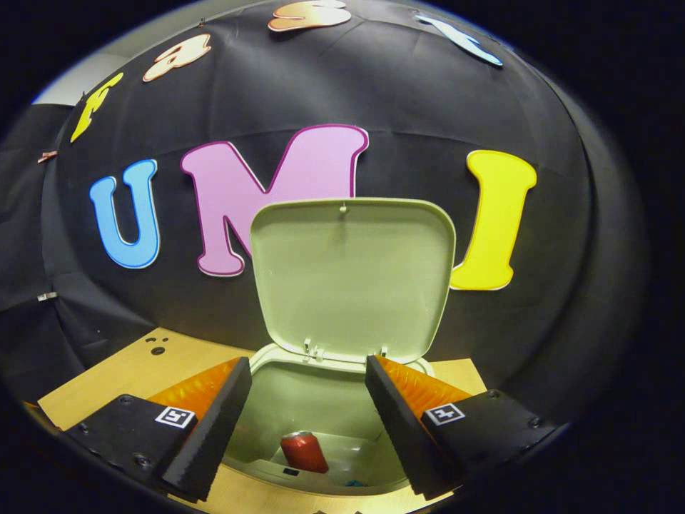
* **how much farther the spot at pixel 298,380 is than the spot at pixel 207,413:** 0.180 meters
* **depth order the spot at pixel 422,145 vs the lid at 352,275 - farther:** the spot at pixel 422,145
* **the spot at pixel 153,370 depth:** 0.411 meters
* **the spot at pixel 332,144 camera distance:** 0.308 meters
* **the spot at pixel 237,247 depth from viewpoint:** 0.390 meters
* **sensor-to-spot at pixel 156,123 distance:** 0.288 meters
